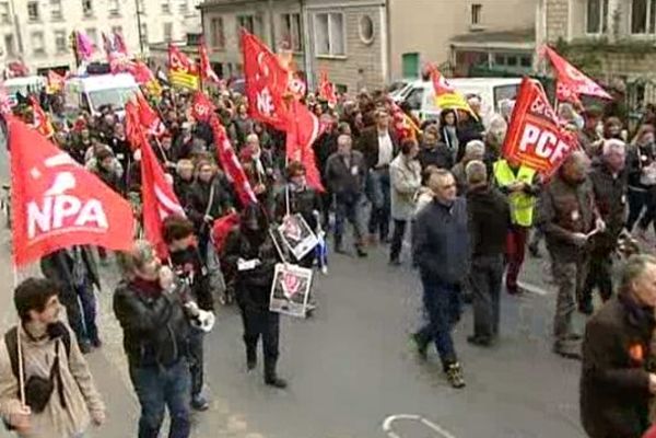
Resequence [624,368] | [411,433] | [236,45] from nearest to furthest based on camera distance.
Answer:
[624,368] → [411,433] → [236,45]

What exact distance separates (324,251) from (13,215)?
5.69 m

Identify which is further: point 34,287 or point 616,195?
point 616,195

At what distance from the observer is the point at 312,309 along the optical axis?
9914mm

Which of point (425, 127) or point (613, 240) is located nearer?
point (613, 240)

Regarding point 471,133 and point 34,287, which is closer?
point 34,287

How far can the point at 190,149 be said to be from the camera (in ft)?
48.3

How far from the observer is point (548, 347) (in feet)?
27.1

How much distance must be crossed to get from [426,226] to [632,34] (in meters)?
19.5

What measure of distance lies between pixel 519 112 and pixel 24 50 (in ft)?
230

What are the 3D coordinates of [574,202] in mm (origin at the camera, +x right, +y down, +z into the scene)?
(2051, -141, 7934)

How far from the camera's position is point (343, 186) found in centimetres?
1174

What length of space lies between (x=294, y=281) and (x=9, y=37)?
233ft

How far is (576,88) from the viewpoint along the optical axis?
12.8 metres

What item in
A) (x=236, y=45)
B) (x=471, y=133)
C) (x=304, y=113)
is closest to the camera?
(x=304, y=113)

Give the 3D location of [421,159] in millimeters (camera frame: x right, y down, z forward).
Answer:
(1135, -723, 11578)

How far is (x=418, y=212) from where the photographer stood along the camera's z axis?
769cm

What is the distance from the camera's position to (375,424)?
7.07 metres

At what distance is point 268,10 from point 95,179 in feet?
123

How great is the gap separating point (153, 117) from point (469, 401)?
9063mm

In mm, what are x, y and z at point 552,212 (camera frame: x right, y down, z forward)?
(1874, -50, 7953)

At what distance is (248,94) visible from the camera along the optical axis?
11.9 m

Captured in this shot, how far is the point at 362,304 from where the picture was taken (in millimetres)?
10039
